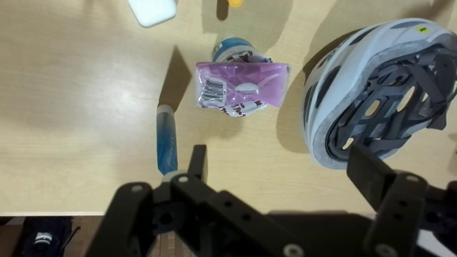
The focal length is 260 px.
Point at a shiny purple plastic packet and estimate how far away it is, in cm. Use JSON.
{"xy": [244, 76], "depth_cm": 30.5}
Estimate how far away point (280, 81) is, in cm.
31.5
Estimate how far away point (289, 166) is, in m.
0.611
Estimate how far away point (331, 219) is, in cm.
9.4
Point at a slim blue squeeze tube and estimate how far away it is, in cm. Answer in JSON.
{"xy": [167, 140], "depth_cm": 36.7}
